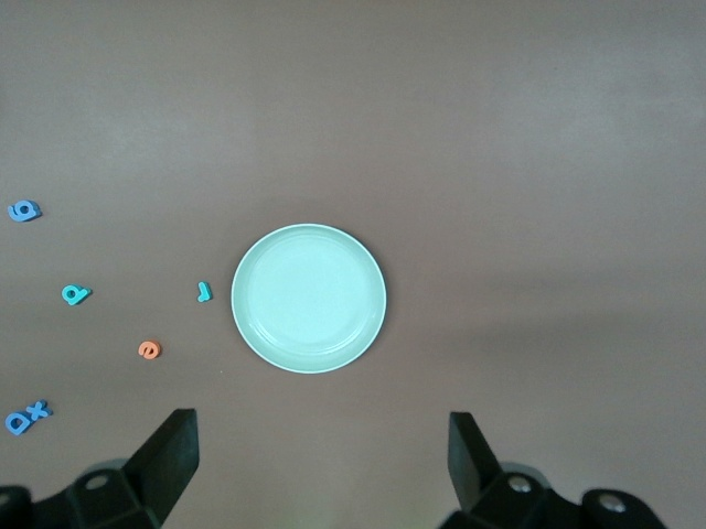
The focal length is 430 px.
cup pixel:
No cup visible.
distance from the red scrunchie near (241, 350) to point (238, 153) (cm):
No red scrunchie visible.
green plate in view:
Yes.
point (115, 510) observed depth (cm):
9.5
